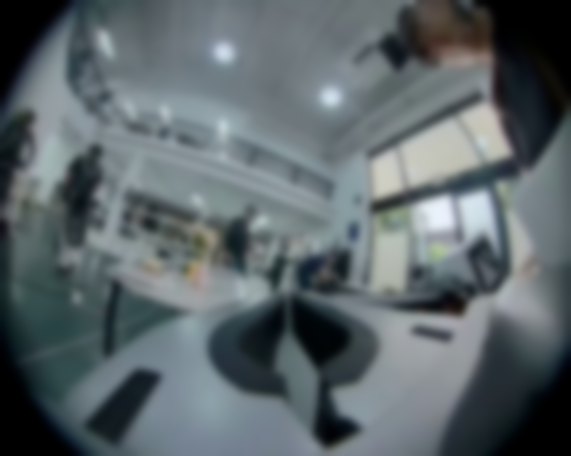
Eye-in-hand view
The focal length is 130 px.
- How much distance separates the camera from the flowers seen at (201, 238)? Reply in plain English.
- From the viewpoint of this photo, the flowers seen at (201, 238) is 0.6 m away.
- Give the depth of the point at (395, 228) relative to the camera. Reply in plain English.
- The camera is separated from the point at (395, 228) by 2.3 m.
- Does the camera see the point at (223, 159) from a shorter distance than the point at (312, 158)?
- Yep
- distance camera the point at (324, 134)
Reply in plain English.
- The z-distance from the camera to the point at (324, 134) is 4.2 m.
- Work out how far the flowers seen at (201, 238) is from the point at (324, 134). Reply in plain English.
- Between the flowers seen at (201, 238) and the point at (324, 134), the distance is 5.2 m.
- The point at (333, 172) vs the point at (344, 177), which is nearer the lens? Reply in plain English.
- Of the point at (333, 172) and the point at (344, 177), nearest the camera position is the point at (344, 177).
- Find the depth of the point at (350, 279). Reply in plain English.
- The point at (350, 279) appears at a camera distance of 2.3 m.
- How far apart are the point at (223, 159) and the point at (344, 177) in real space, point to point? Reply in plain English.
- A string stretched from the point at (223, 159) to the point at (344, 177) would measure 3.4 m.
